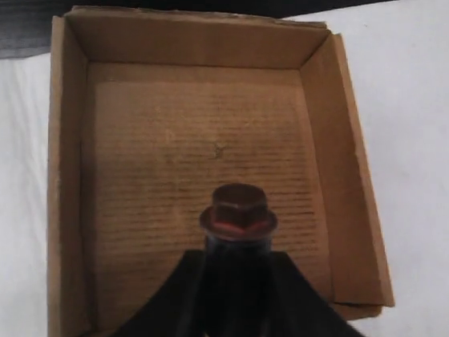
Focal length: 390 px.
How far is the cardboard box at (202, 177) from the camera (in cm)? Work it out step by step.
Physical size ≈ 15.5 cm
Opposite edges: (48, 179), (370, 175)
Size in pixels = √((370 - 48)² + (179 - 175)²) = 322 px
Depth = focal length × physical size / size in pixels = 390 × 15.5 / 322 = 18.8 cm
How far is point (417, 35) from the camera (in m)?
0.291
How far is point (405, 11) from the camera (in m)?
0.295
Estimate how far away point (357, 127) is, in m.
0.212
